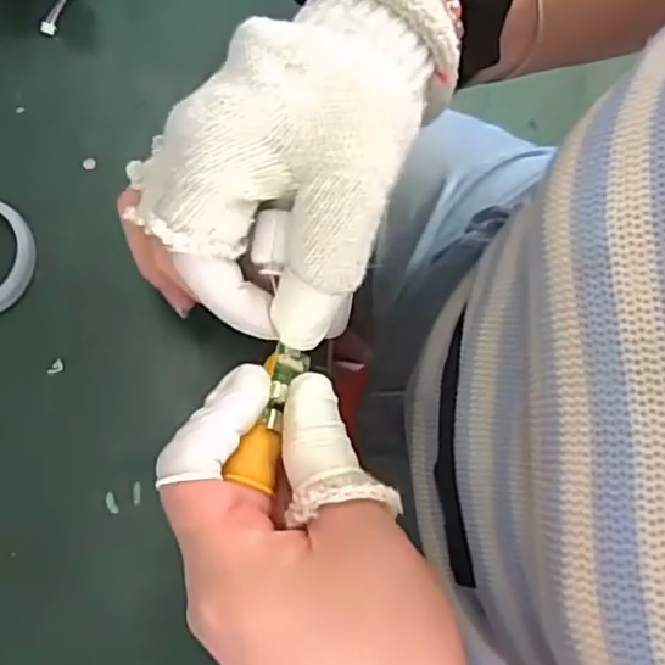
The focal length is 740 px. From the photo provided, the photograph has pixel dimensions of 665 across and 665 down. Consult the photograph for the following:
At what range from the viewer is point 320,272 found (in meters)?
0.244

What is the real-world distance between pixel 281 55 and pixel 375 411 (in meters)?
0.263

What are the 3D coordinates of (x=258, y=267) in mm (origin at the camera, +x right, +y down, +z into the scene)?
(-28, -24, 262)

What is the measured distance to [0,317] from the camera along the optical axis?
0.329m

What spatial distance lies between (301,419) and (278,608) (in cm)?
6.2

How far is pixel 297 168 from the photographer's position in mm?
243

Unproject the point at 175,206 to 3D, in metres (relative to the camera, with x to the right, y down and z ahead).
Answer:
(-0.054, -0.043, 0.241)

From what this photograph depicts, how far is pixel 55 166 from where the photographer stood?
0.348m

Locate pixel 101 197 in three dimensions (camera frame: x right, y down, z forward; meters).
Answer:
(-0.114, -0.066, 0.346)

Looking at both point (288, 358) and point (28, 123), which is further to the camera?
point (28, 123)

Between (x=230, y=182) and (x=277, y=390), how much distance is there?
73 mm

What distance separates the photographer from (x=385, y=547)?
0.224m

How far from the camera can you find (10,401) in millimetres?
322

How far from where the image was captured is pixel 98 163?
34.9 centimetres

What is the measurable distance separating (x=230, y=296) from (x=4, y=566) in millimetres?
160

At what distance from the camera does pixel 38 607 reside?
303mm

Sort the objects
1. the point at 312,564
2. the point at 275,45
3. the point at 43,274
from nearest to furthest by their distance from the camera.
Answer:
1. the point at 312,564
2. the point at 275,45
3. the point at 43,274

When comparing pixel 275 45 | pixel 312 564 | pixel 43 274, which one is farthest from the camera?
pixel 43 274

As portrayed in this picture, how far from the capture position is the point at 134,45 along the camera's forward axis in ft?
1.203

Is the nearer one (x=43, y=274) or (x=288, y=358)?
(x=288, y=358)

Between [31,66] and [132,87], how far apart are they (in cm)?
5.3
